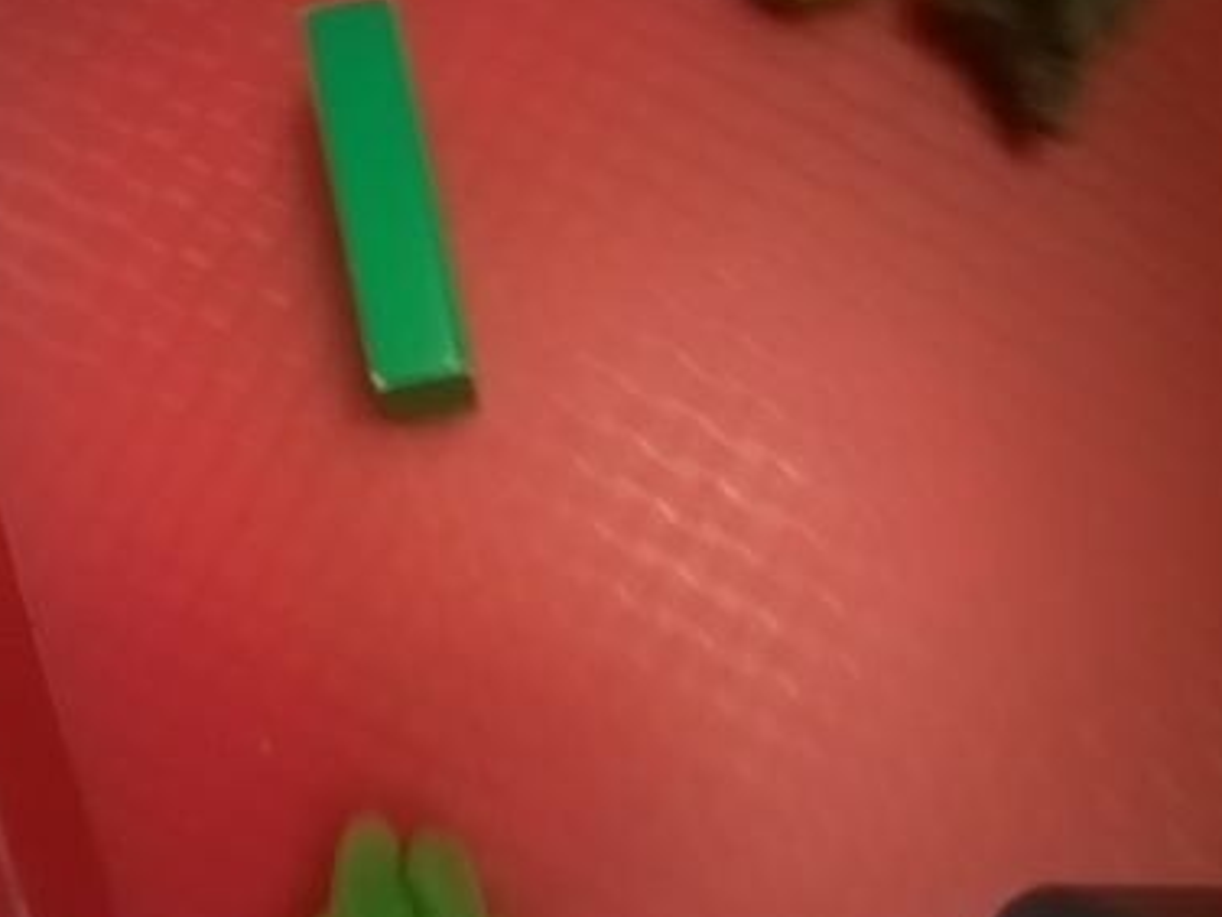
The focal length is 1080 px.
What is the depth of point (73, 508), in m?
0.193
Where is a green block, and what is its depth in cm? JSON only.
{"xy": [372, 131], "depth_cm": 16.4}
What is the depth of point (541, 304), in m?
0.194
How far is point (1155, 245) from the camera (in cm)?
19.6
